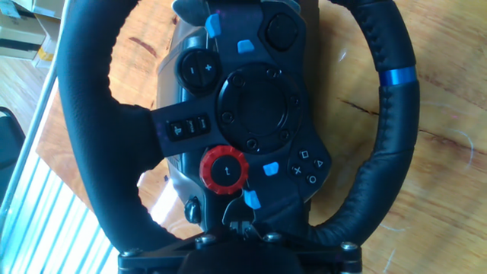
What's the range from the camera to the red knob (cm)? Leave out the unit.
24.6
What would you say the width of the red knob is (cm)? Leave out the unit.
3.6
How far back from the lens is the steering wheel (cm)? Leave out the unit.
21.8
